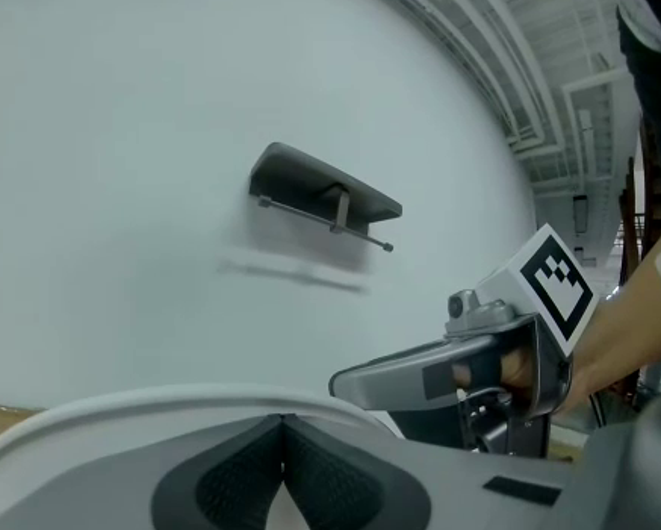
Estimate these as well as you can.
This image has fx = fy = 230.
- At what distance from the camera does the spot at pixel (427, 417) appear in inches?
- About 5.8 inches.
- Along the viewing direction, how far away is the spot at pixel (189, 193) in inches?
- About 12.3 inches.
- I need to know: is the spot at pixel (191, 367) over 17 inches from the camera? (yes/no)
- No.
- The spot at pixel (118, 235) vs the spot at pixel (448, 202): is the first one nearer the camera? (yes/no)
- Yes.
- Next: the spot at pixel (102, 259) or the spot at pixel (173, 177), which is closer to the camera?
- The spot at pixel (102, 259).
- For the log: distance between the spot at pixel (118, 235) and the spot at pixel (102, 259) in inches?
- About 1.7 inches.
